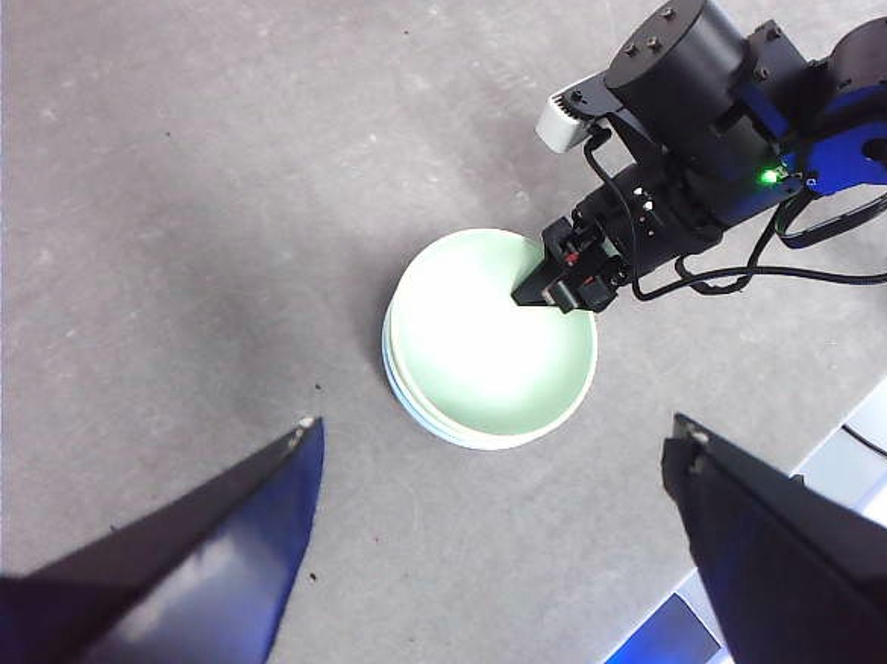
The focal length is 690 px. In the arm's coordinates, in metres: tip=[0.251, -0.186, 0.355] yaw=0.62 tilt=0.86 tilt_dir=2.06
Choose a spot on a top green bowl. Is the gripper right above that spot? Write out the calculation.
Top green bowl: pixel (488, 337)
Where the gripper would land: (415, 603)
Error right in the picture ≈ 0.041 m
Error up in the picture ≈ 0.167 m
Picture right, in the arm's axes = (cos(yaw), sin(yaw)) = (cos(0.62), sin(0.62)) = (0.814, 0.581)
Picture up, in the arm's axes = (-sin(yaw), cos(yaw)) = (-0.581, 0.814)
Move = error right × picture right + error up × picture up = 0.041 × (0.814, 0.581) + 0.167 × (-0.581, 0.814) = (-0.064, 0.160) m
Target = tip + move = (0.251, -0.186) + (-0.064, 0.160) = (0.187, -0.026) m
Length of the move = √((-0.064)² + 0.160²) = 0.172 m
Lined up (within 0.02 m)? 0.172 ≥ 0.02, so no
